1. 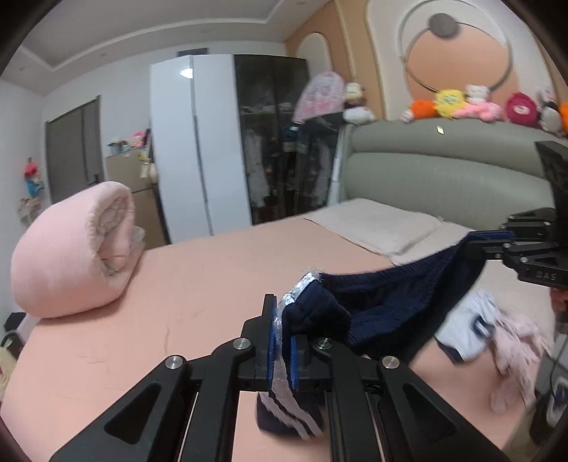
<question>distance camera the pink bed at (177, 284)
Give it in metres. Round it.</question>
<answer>about 0.7 m</answer>
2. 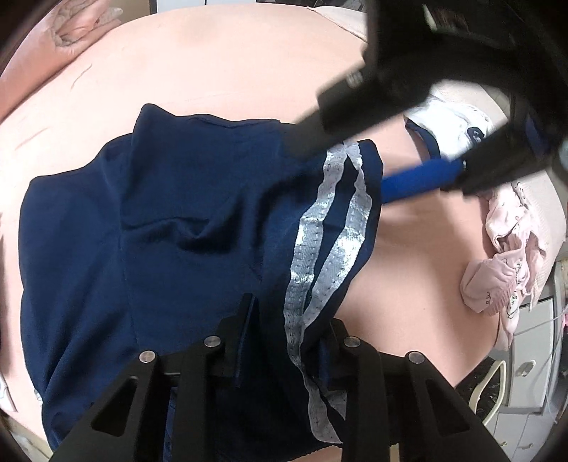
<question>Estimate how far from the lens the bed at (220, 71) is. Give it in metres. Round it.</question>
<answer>about 0.2 m</answer>
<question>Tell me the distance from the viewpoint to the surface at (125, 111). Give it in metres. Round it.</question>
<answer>about 0.2 m</answer>
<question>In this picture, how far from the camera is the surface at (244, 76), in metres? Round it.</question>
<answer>about 0.2 m</answer>
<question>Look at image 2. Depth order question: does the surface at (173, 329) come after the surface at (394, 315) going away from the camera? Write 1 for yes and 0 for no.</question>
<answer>0</answer>
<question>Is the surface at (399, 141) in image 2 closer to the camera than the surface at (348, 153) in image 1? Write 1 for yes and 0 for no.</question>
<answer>1</answer>
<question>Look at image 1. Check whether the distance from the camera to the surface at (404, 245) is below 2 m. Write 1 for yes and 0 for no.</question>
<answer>1</answer>
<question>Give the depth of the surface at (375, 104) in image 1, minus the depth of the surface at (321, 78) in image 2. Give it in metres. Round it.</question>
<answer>1.0 m</answer>
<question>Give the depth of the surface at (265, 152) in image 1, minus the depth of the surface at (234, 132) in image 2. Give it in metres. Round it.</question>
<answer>1.8 m</answer>
